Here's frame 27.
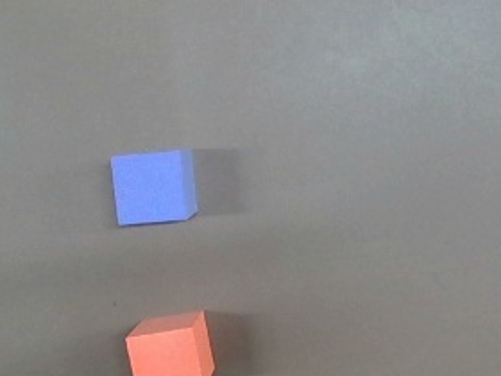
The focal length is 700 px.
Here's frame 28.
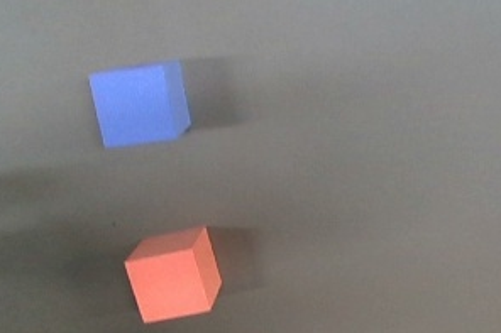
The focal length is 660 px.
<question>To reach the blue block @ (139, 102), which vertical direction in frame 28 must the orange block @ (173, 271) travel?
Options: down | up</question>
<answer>up</answer>
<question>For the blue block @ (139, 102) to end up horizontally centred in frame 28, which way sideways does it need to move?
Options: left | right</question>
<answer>right</answer>
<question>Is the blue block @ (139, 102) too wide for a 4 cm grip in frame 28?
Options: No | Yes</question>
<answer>Yes</answer>
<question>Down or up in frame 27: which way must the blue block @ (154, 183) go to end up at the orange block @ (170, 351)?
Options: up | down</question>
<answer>down</answer>
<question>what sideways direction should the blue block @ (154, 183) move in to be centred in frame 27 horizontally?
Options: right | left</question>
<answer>right</answer>
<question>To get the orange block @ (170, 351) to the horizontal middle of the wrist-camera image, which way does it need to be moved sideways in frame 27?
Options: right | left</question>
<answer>right</answer>
